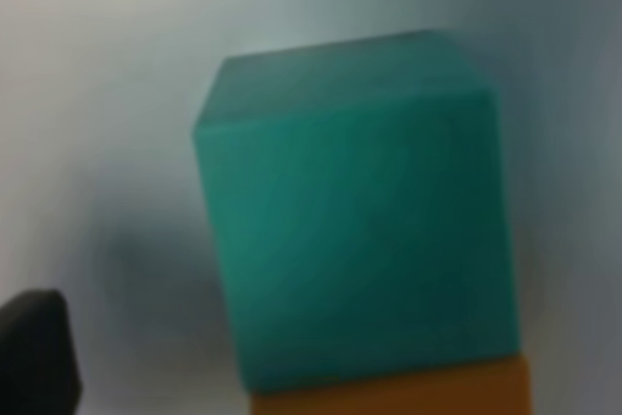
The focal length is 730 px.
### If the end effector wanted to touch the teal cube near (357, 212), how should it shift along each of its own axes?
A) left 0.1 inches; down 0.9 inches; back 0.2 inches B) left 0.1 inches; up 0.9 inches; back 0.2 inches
B) left 0.1 inches; up 0.9 inches; back 0.2 inches

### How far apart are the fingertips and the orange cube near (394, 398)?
0.5 inches

